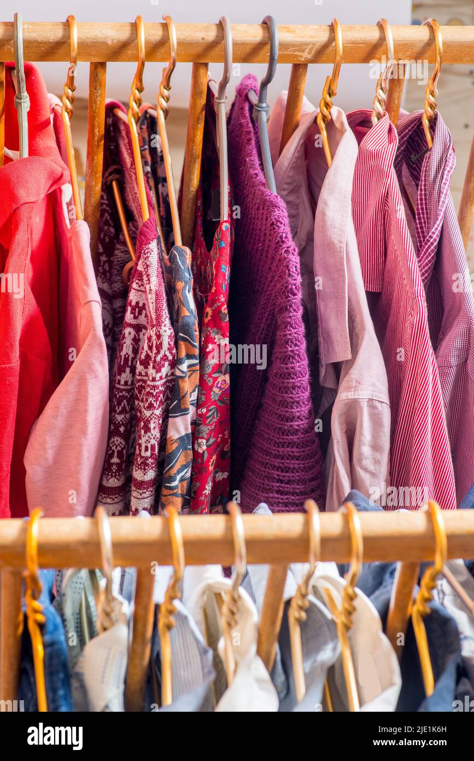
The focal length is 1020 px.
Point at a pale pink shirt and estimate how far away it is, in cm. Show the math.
Position in the image: (335, 299)
Edge pixels: (304, 101), (372, 497)
Size in pixels = √((372 − 304)² + (497 − 101)²) = 402 px
Actual size ≈ 38.7 cm
Distance from the camera = focal length × actual size / size in pixels = 1020 × 38.7 / 402 = 98.2 cm
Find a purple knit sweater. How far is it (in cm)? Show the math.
Position in the image: (269, 325)
Edge pixels: (245, 78), (282, 511)
Size in pixels = √((282 − 245)² + (511 − 78)²) = 435 px
Actual size ≈ 41.5 cm
Distance from the camera = focal length × actual size / size in pixels = 1020 × 41.5 / 435 = 97.3 cm
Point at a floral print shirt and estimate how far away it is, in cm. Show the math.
Position in the image: (212, 336)
Edge pixels: (209, 90), (212, 509)
Size in pixels = √((212 − 209)² + (509 − 90)²) = 419 px
Actual size ≈ 40.6 cm
Distance from the camera = focal length × actual size / size in pixels = 1020 × 40.6 / 419 = 98.8 cm
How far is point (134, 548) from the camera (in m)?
0.72
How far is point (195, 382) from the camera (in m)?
0.97
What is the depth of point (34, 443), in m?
0.96
